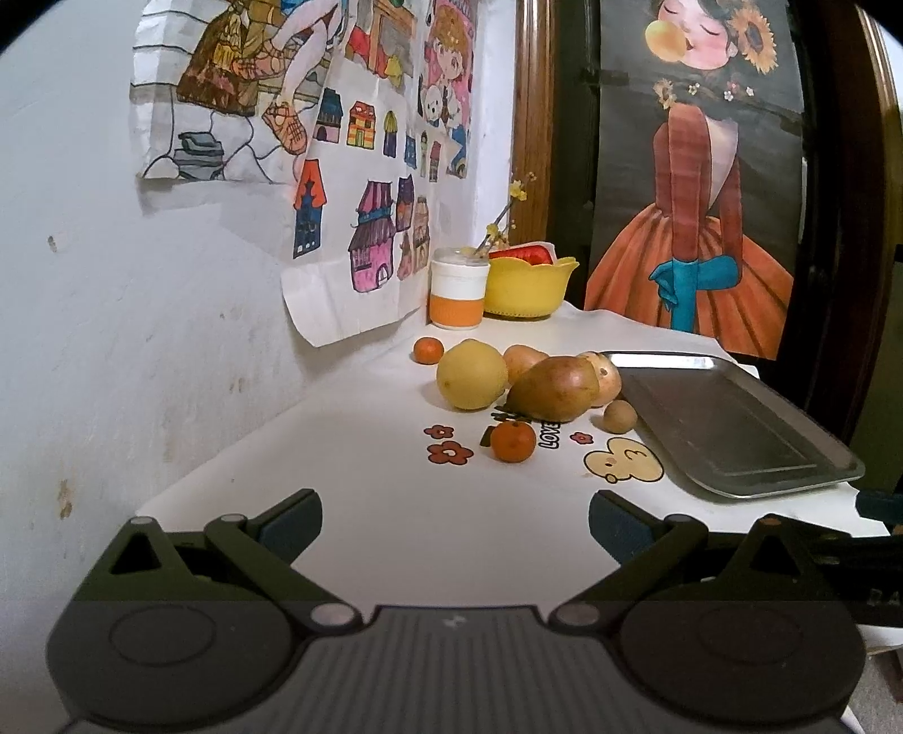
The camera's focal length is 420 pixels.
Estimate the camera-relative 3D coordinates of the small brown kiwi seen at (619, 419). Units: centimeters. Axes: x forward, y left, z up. (31.4, -13.0, -2.1)
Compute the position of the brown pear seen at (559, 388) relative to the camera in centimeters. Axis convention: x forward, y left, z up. (30.9, -7.8, 0.2)
